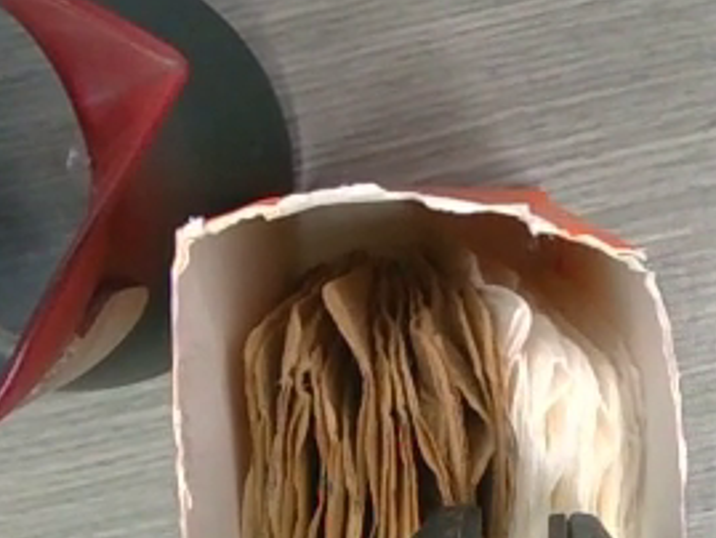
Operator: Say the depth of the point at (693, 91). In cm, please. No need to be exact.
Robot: 25 cm
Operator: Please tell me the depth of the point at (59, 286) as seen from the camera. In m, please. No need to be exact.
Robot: 0.14 m
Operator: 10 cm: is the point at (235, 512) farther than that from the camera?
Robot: yep
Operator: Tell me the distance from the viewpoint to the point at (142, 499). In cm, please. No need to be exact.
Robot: 27 cm
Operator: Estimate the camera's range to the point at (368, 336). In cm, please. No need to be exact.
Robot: 15 cm
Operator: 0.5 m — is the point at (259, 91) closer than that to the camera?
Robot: yep
